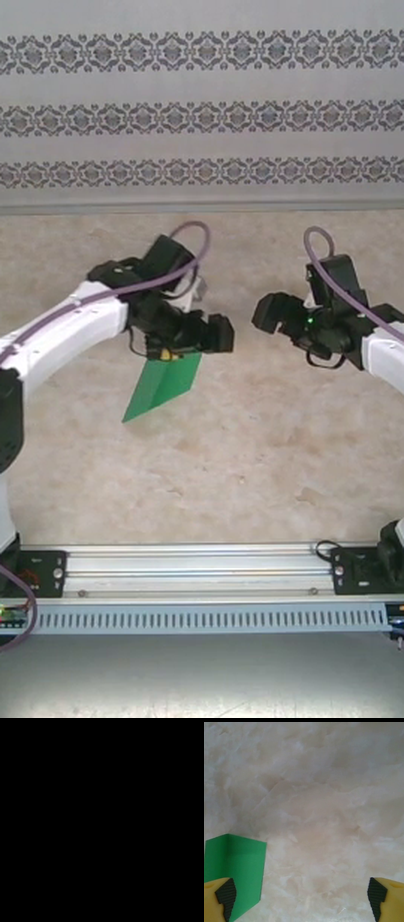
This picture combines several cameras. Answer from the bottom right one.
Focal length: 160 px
The distance between the lens and the spot at 261,839 is 10.3in.
Looking at the spot at 342,776 and the spot at 284,891, what sits nearer the lens is the spot at 342,776.
The actual distance between the spot at 342,776 and the spot at 318,904 is close to 6.5in.
The spot at 204,732 is at a depth of 13.8in.
